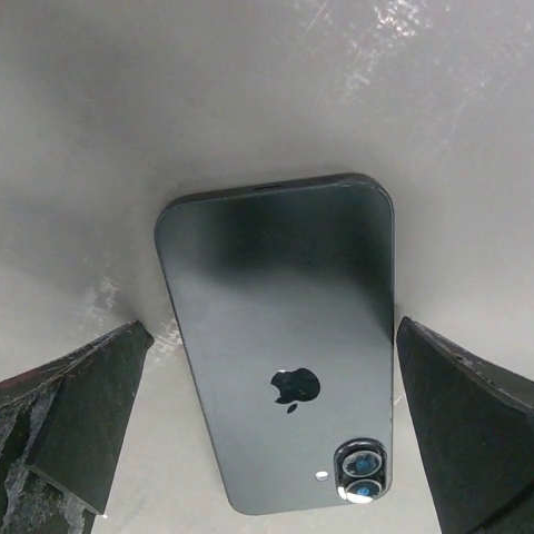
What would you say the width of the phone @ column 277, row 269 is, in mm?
I'd say 71 mm.
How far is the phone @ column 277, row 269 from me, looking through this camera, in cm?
Roughly 13.5 cm.
